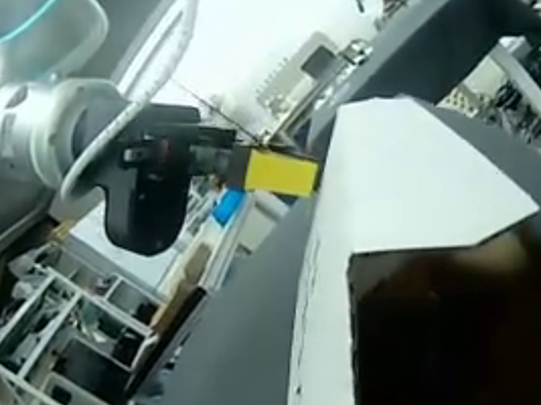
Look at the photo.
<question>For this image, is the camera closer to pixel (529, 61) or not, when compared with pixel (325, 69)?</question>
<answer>Yes.</answer>
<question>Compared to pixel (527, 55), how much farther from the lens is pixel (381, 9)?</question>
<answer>2.59 m.</answer>
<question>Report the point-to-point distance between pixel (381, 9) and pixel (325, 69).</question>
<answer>0.89 m.</answer>
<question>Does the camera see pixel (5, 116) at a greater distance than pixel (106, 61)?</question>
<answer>No.</answer>
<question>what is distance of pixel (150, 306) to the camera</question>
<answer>3.84 m.</answer>
